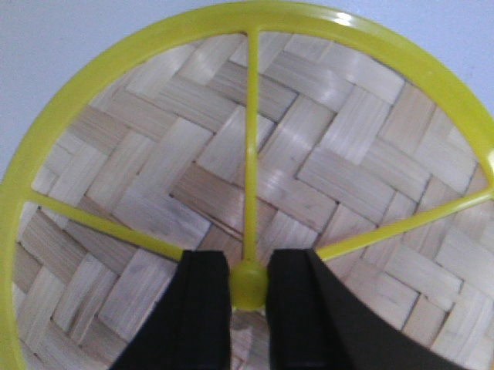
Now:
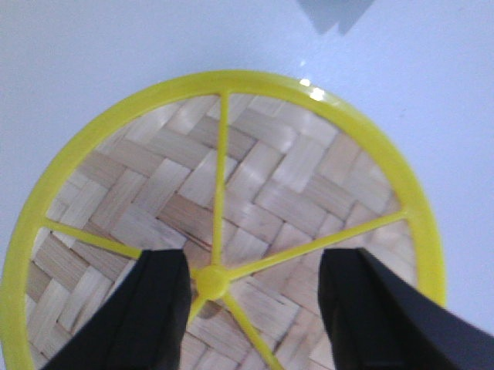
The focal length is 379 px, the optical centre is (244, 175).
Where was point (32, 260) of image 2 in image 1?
[18, 242]
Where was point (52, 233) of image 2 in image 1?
[41, 209]
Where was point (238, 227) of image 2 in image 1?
[277, 210]
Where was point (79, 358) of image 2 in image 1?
on the gripper
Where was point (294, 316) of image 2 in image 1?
hidden
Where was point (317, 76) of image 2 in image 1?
hidden
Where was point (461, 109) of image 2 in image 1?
out of view
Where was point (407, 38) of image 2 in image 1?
out of view
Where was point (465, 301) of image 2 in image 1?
out of view
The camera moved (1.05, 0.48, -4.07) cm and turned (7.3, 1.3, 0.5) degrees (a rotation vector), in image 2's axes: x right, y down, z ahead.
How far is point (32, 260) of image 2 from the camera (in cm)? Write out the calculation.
Same point in image 1: (18, 242)
Lens distortion: small
With the camera's turn undone = (18, 242) rotated by (-7.3, -1.3, -0.5) degrees = (-1, 297)
Shift in y = 297 - 260 = 37 px
Pixels from centre = 297 - 175 = 122 px
Depth = (focal length * move down - pixels from centre * move ahead) / shift = (379 * 0.48 - 122 * (-4.07)) / 37 = (181.92 - (-496.54)) / 37 = 678.46 / 37 = 18.3 cm
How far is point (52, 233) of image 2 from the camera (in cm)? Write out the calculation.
Same point in image 1: (41, 209)
Lens distortion: small
With the camera's turn undone = (41, 209) rotated by (-7.3, -1.3, -0.5) degrees = (26, 261)
Shift in y = 261 - 233 = 28 px
Pixels from centre = 261 - 175 = 86 px
Depth = (focal length * move down - pixels from centre * move ahead) / shift = (379 * 0.48 - 86 * (-4.07)) / 28 = (181.92 - (-350.02)) / 28 = 531.94 / 28 = 19.0 cm
